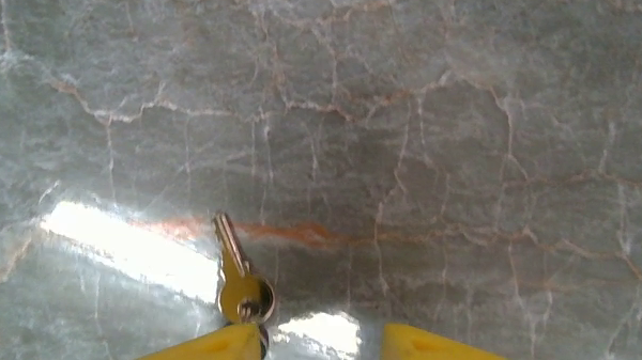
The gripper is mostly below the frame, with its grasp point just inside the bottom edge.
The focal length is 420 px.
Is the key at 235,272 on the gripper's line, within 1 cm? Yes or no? no
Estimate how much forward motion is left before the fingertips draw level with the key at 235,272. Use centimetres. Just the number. 1.9
